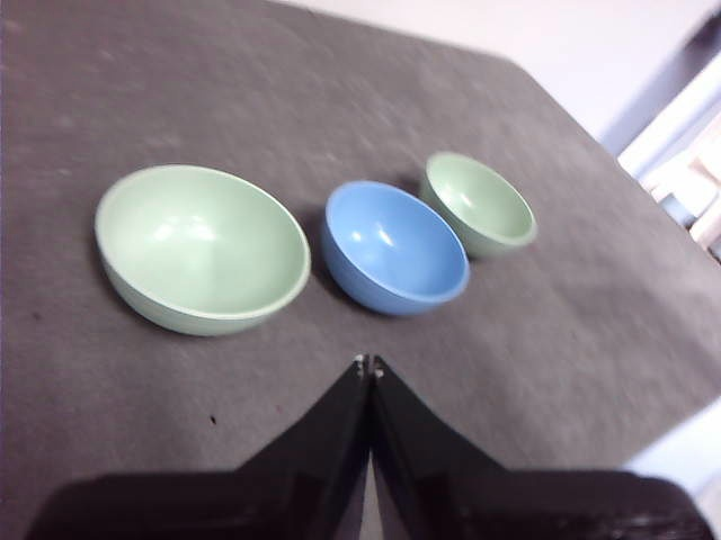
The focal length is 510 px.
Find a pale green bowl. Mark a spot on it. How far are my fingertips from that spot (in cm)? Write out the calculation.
Where the fingertips would meet: at (368, 373), depth: about 13.3 cm
Pale green bowl: at (202, 246), depth: about 40.1 cm
Forward = object depth - fingertip depth = 40.1 - 13.3 = 26.8 cm
Right of the fingertips: about -13.0 cm
Down from the fingertips: about -4.6 cm
Straight-line distance = sqrt(forward^2 + right^2 + down^2) = sqrt(26.8^2 + (-13.0)^2 + (-4.6)^2) = 30.1 cm
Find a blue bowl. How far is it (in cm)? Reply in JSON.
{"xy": [398, 246], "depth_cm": 50.1}
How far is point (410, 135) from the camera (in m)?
0.703
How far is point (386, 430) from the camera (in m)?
0.094
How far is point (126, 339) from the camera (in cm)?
33.1
